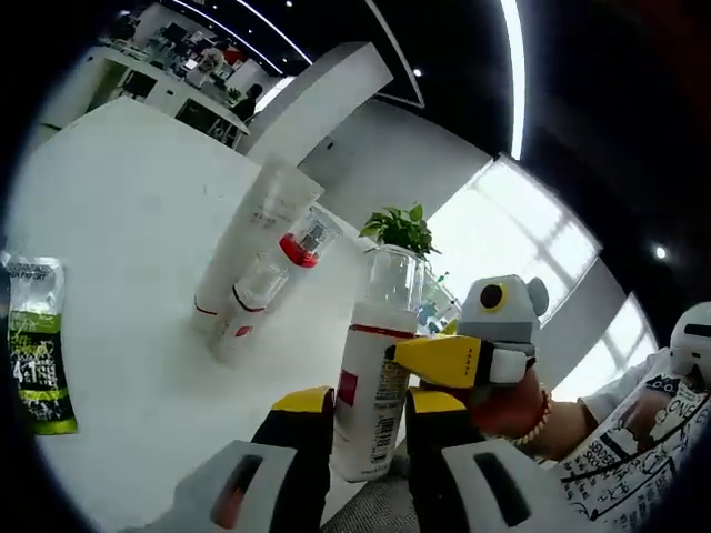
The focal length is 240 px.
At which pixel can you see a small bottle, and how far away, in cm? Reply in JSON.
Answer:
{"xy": [247, 302], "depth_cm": 16.9}

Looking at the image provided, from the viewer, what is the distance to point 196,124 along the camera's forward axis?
69.10 inches

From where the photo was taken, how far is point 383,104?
292.2cm

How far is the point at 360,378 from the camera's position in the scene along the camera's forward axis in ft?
0.322

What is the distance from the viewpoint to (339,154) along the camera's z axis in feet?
9.946

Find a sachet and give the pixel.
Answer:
(34, 356)

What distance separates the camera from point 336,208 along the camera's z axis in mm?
2920

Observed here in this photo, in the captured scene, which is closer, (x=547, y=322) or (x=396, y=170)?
(x=547, y=322)

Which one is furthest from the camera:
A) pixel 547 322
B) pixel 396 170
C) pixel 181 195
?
pixel 396 170

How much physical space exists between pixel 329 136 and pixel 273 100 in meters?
1.212

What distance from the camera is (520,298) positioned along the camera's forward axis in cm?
16.9

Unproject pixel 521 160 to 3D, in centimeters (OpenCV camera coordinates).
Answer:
(188.1, -145.9, 210.3)

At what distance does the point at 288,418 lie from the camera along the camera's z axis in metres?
0.072

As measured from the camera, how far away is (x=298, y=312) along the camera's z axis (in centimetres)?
37.7

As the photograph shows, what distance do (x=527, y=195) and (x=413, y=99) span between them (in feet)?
6.710

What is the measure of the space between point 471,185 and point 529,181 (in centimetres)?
75.3

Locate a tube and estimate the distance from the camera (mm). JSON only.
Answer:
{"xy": [247, 233], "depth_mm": 162}

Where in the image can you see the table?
[122, 199]

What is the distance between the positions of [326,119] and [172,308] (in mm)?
2872

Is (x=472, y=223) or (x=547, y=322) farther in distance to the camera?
(x=472, y=223)

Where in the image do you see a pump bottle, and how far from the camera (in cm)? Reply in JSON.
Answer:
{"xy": [291, 262], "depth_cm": 21.0}

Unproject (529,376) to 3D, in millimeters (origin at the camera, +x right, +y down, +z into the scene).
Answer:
(141, 83, 154)
